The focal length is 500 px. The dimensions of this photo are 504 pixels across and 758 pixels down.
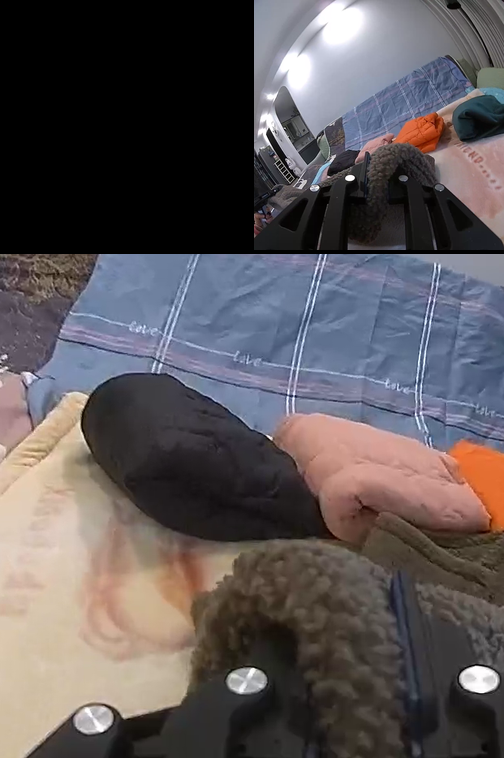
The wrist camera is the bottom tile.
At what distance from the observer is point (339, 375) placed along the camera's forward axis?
1.153m

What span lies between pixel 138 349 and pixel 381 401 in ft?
1.905

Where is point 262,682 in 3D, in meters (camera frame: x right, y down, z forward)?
(0.001, 0.030, 0.083)

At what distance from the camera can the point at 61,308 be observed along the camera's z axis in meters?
1.104

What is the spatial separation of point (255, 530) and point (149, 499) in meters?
0.113

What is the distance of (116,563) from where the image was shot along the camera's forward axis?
0.475 metres

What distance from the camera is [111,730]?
0.074m

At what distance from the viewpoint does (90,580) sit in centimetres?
45.3

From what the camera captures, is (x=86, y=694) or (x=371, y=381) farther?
(x=371, y=381)

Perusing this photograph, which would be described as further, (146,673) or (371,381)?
(371,381)

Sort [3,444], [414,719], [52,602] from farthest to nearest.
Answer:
[3,444] > [52,602] > [414,719]

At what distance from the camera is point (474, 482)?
0.659 m

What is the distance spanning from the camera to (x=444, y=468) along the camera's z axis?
61.7cm

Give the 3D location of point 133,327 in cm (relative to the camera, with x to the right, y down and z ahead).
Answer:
(-29.1, -40.2, 109.6)

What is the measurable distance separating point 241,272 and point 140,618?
98.4 cm

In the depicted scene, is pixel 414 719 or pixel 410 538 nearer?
pixel 414 719

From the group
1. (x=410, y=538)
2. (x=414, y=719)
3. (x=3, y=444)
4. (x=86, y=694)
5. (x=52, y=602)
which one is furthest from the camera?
(x=3, y=444)

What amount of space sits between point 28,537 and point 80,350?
2.280 ft

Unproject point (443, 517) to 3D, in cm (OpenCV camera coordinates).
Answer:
(22.0, 1.5, 55.1)

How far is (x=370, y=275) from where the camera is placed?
3.820 feet

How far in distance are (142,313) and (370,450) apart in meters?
0.750

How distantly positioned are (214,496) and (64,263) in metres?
0.970

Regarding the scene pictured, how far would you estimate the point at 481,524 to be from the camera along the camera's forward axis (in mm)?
567
